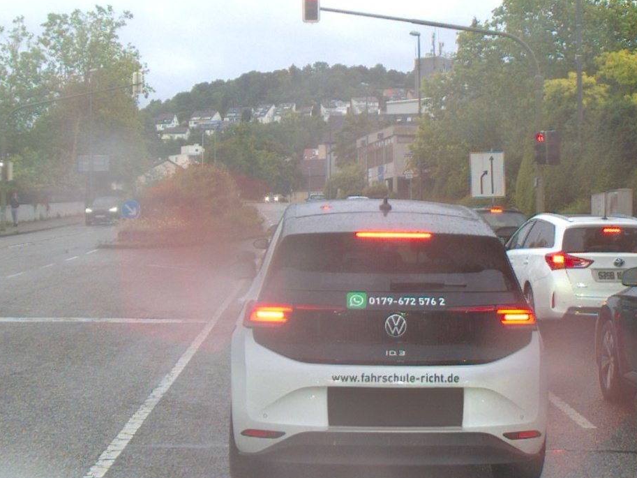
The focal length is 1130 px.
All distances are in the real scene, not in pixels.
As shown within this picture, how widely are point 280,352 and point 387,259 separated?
720 mm

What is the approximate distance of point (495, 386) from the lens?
5.75 metres

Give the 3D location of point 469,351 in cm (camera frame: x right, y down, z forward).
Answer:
(77, 54, 575)

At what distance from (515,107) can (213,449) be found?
41.9 metres

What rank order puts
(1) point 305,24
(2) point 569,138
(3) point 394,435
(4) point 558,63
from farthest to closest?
(4) point 558,63, (2) point 569,138, (1) point 305,24, (3) point 394,435

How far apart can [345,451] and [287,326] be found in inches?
26.9

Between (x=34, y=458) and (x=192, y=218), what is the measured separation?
3122 centimetres

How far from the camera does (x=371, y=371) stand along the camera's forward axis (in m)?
5.71

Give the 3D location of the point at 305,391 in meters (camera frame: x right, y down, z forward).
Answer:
(-0.06, 0.73, 5.73)

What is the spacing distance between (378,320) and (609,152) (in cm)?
2500

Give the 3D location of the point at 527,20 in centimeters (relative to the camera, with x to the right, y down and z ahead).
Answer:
(1117, -1109, 5954)

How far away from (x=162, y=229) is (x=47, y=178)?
37.0 meters

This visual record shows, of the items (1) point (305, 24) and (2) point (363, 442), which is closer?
(2) point (363, 442)

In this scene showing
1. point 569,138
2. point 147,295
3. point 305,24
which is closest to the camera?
point 147,295

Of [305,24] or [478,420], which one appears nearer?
[478,420]

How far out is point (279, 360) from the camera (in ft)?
19.0

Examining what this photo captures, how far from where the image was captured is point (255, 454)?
579cm

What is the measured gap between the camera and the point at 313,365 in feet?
19.1

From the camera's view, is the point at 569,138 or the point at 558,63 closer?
the point at 569,138

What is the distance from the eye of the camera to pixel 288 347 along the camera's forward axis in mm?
5797

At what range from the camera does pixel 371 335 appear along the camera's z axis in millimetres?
5738

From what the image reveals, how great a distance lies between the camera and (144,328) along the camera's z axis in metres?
14.2

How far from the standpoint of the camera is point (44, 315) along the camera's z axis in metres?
15.4
